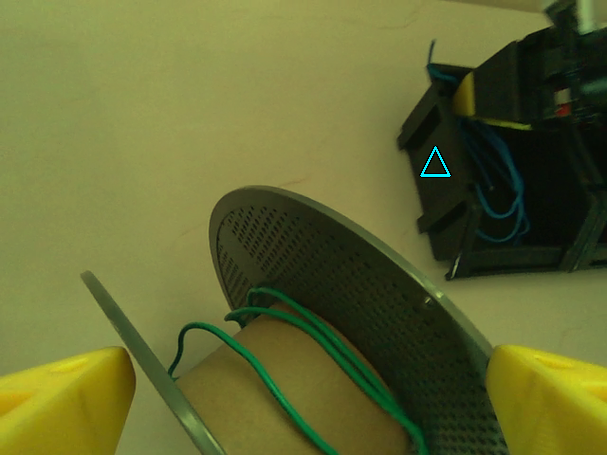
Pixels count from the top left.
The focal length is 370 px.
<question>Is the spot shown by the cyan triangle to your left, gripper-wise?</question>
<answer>Nope</answer>
